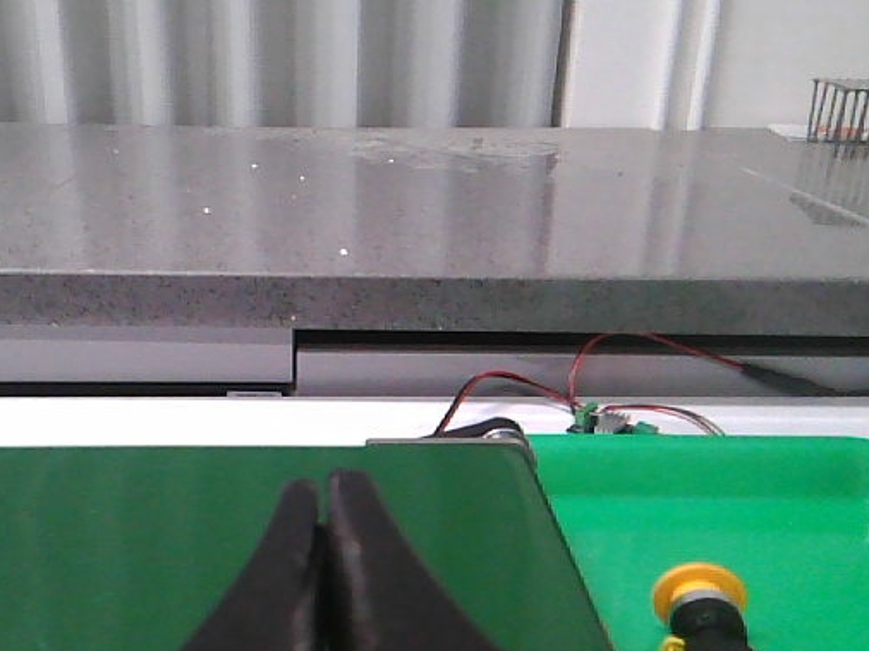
Is the button at (711, 641) leftwards compared to the claw? Yes or no? Answer: no
Does the TCP fall short of the button at (711, 641) after 30 centimetres along its heading? Yes or no? Answer: no
